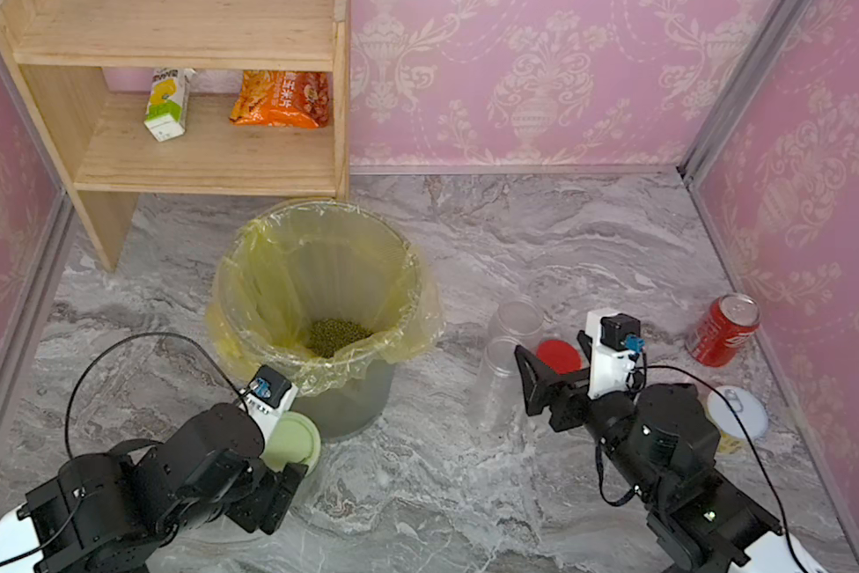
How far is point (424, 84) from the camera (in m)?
1.111
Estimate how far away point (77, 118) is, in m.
0.933
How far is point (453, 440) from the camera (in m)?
0.904
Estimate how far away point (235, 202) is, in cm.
118.4
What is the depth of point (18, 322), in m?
1.087
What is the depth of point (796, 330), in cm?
99.6
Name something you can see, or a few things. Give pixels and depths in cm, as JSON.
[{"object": "orange snack bag", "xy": [267, 99], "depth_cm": 96.6}, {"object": "wooden two-tier shelf", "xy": [143, 81], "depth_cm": 99.0}, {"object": "green white carton box", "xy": [165, 117], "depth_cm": 94.3}, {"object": "pile of green mung beans", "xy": [321, 334], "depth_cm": 98.5}, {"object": "red soda can", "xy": [729, 321], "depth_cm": 90.0}]
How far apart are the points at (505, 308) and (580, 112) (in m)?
0.459
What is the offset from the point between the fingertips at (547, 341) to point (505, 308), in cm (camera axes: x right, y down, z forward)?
-2.5, -2.8, 10.8
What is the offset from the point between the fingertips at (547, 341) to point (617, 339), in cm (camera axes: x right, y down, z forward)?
2.6, -2.6, -14.1
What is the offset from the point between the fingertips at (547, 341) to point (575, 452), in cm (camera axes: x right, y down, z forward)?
6.8, 16.8, 9.9
